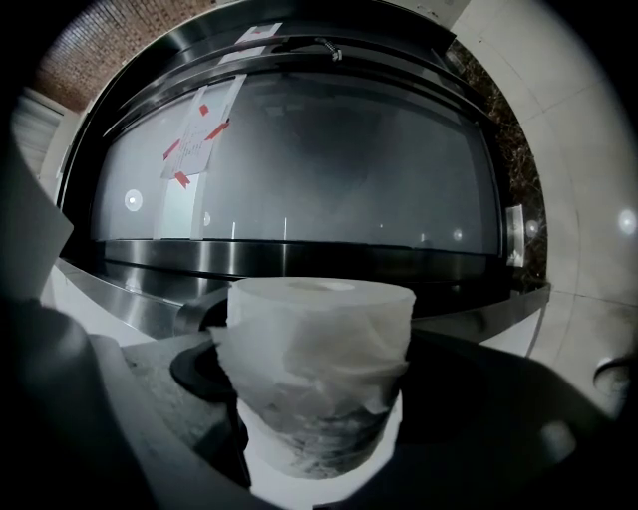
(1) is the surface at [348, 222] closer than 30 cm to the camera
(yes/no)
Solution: No.
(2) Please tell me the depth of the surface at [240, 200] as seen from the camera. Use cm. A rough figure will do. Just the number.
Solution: 39
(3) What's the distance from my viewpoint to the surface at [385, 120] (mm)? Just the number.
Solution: 398
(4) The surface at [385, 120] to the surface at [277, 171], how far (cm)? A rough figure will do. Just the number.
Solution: 42
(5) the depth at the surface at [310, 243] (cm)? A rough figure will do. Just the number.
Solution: 38
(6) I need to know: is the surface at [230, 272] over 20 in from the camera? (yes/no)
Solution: No.
